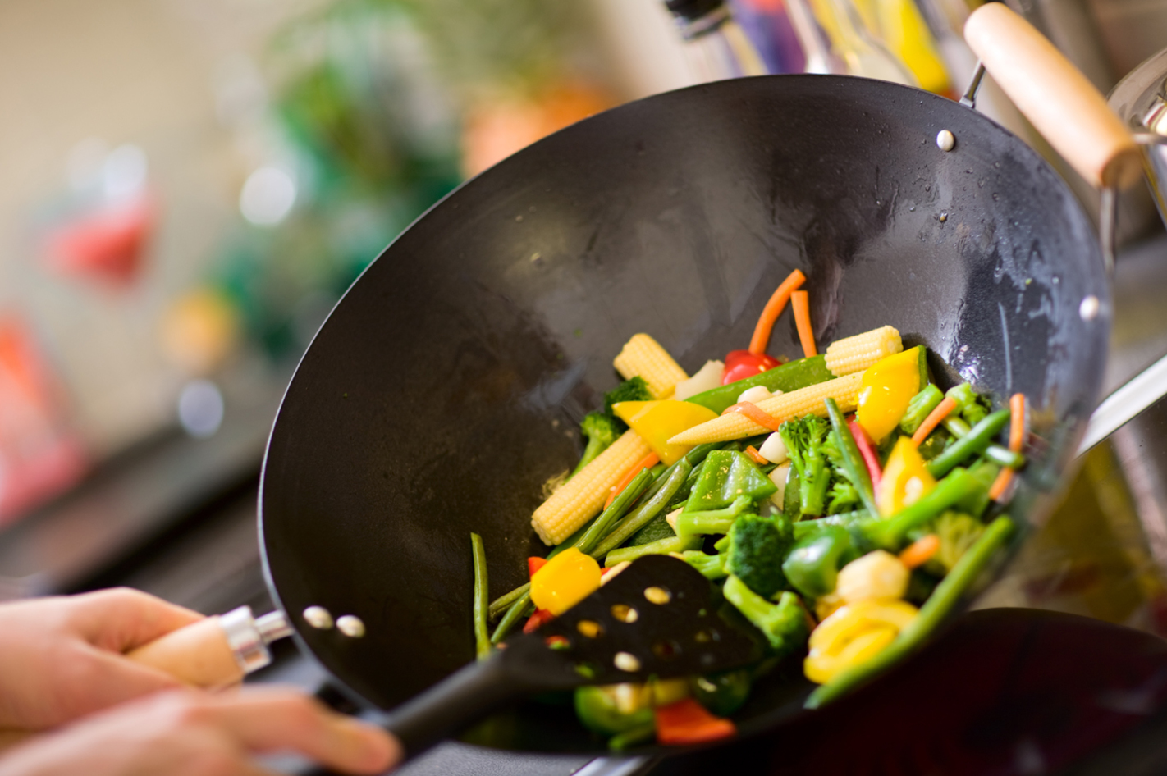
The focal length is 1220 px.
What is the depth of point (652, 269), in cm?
61.6
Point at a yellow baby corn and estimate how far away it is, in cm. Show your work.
Position in the image: (776, 410)
Edges: (669, 442), (860, 381)
Size in the image = sqrt((860 - 669)^2 + (442 - 381)^2) = 201 px
Physical size ≈ 8.8 cm
Depth = focal length * physical size / size in the image = 1220 * 8.8 / 201 = 53.4 cm
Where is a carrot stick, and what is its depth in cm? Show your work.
Position in the image: (1013, 445)
Edges: (998, 500), (1022, 394)
Size in the image = sqrt((1022 - 998)^2 + (500 - 394)^2) = 109 px
Physical size ≈ 4.1 cm
Depth = focal length * physical size / size in the image = 1220 * 4.1 / 109 = 45.9 cm
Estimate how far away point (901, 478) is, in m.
0.469
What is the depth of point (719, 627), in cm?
45.4
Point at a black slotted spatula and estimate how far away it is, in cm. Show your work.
Position in the image: (592, 650)
Edges: (378, 720), (739, 622)
Size in the image = sqrt((739 - 378)^2 + (720 - 622)^2) = 374 px
Physical size ≈ 13.2 cm
Depth = focal length * physical size / size in the image = 1220 * 13.2 / 374 = 43.1 cm
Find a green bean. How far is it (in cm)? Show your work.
Position in the image: (924, 613)
Edges: (807, 707), (1011, 527)
Size in the image = sqrt((1011 - 807)^2 + (707 - 527)^2) = 272 px
Physical size ≈ 9.1 cm
Depth = focal length * physical size / size in the image = 1220 * 9.1 / 272 = 40.8 cm
